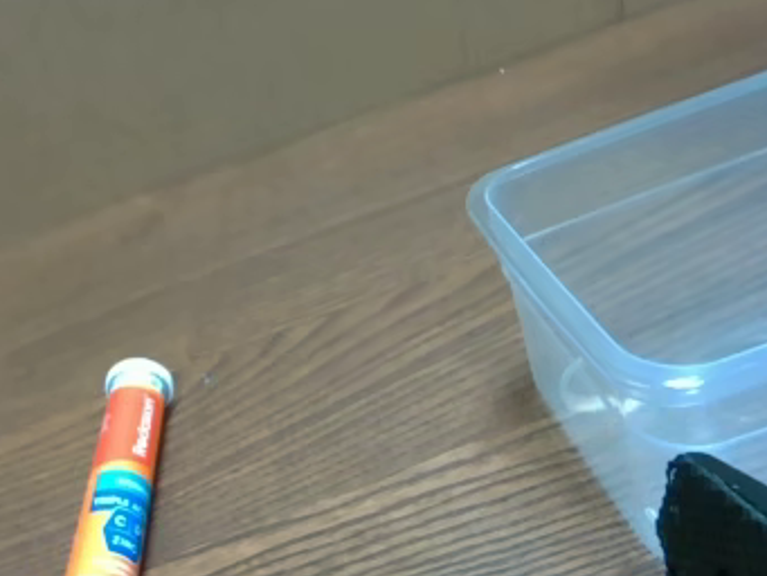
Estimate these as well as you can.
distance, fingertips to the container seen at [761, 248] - 32.6 cm.
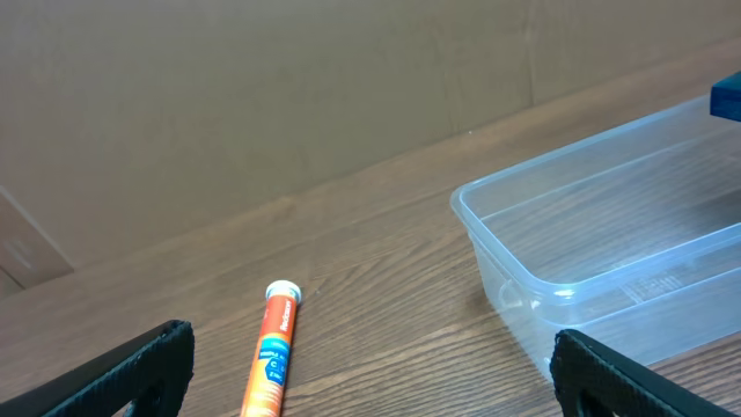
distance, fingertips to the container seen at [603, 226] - 33.5 cm.
